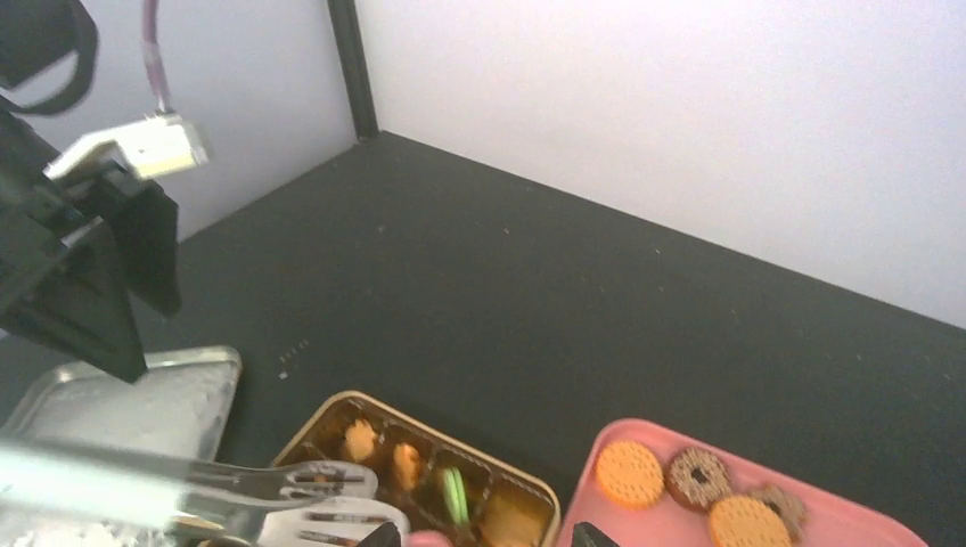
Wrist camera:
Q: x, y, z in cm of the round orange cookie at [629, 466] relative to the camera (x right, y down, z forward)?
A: (11.0, 13.8, 35.4)
